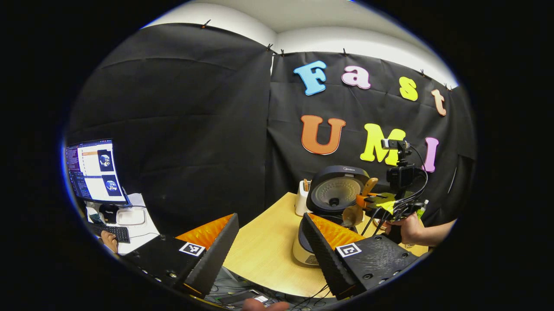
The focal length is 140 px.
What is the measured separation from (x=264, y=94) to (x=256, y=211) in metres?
1.10

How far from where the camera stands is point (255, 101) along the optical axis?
0.90 metres

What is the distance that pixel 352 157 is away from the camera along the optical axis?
2.794ft

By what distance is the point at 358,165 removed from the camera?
83.7cm

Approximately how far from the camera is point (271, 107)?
1027 mm

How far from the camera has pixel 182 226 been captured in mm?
627

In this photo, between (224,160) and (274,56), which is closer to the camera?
(224,160)

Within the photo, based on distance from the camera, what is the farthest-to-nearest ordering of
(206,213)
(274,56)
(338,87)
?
(274,56) → (338,87) → (206,213)

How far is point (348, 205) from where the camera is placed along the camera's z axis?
0.45 m

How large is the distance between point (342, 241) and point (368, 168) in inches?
36.80

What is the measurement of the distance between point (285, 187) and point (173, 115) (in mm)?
959

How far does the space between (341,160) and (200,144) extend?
90.7 centimetres

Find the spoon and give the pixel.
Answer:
(353, 214)

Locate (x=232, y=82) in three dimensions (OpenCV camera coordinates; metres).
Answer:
(-0.282, -0.542, 0.721)

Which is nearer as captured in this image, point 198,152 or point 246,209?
point 198,152

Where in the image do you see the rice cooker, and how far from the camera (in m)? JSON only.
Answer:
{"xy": [306, 252], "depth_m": 0.315}

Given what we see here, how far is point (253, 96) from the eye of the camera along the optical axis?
87.8cm

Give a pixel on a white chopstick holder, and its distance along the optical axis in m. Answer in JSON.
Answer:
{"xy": [302, 199], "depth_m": 0.676}

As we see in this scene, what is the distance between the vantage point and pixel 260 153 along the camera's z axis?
40.84 inches

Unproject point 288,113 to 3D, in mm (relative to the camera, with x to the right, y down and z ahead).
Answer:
(91, -379, 993)

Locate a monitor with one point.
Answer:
(93, 170)
